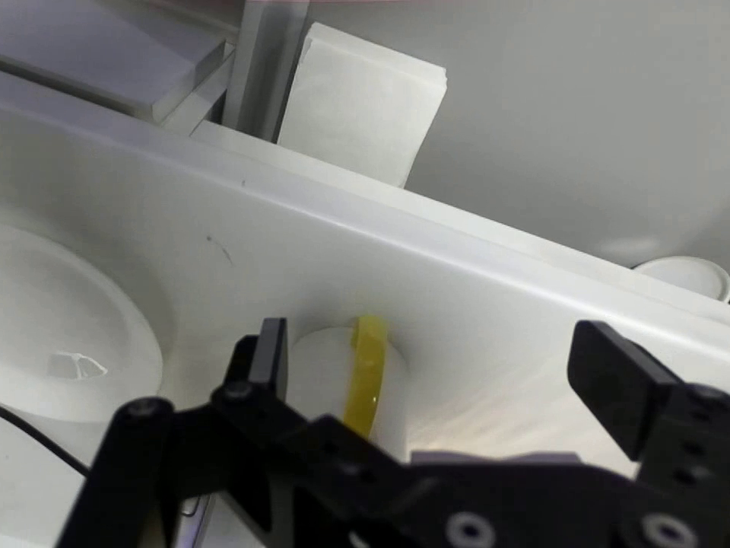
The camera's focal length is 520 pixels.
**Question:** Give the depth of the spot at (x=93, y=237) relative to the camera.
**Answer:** 11.7 in

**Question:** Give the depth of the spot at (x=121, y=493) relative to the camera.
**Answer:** 3.2 in

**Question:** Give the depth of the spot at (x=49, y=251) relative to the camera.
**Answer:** 11.8 in

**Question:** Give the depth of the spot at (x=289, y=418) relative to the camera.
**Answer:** 4.0 in

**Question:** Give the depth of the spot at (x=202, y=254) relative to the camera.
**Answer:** 11.8 in

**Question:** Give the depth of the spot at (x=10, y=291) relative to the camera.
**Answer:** 12.6 in

